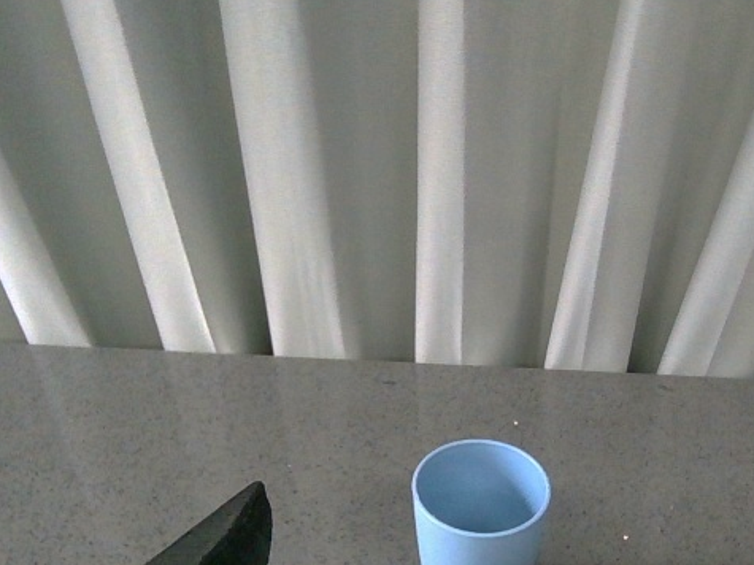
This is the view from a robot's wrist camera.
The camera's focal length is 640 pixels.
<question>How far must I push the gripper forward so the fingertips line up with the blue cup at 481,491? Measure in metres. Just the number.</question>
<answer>0.238</answer>
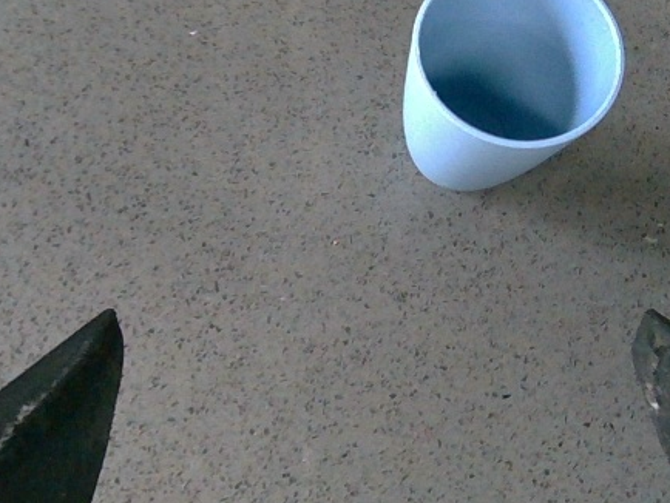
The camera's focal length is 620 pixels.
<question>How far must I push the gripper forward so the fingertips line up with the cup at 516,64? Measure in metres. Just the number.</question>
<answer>0.206</answer>
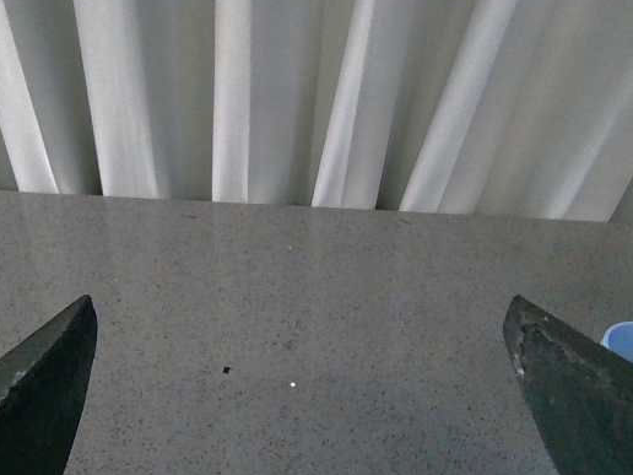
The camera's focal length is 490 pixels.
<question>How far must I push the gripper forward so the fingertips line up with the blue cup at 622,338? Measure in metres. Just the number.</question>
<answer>0.174</answer>
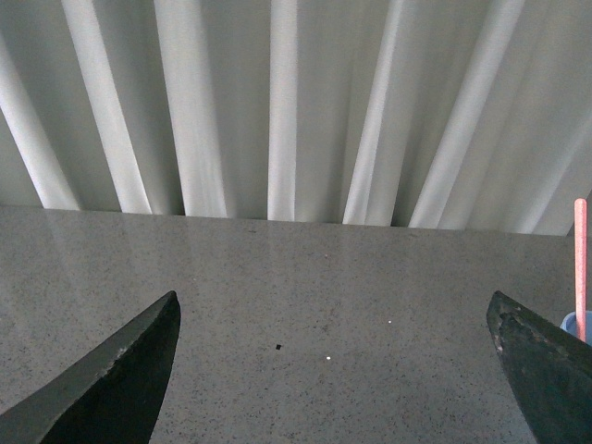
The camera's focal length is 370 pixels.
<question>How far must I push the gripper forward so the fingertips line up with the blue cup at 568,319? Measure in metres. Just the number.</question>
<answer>0.173</answer>
